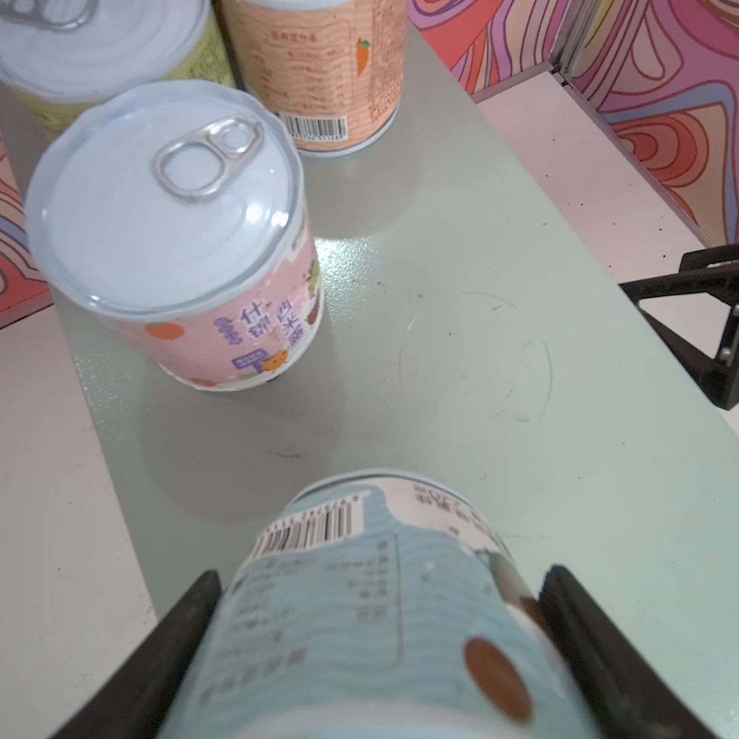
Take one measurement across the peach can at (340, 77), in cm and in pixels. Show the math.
Real size ≈ 6.9 cm
Edges: (243, 77), (402, 77)
Apparent size = 402 − 243 = 159 px
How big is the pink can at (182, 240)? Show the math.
Real size ≈ 7.4 cm
Edges: (116, 330), (275, 117)
Apparent size = √((275 − 116)² + (330 − 117)²) = 266 px
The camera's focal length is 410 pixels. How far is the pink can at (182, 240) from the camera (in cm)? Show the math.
Distance from the camera = focal length × real size ÷ apparent size = 410 × 7.4 ÷ 266 = 11.4 cm
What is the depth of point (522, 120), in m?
0.660
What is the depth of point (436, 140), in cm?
20.0
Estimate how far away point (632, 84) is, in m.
0.649
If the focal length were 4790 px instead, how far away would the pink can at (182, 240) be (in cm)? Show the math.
Distance from the camera = focal length × real size ÷ apparent size = 4790 × 7.4 ÷ 266 = 133.3 cm
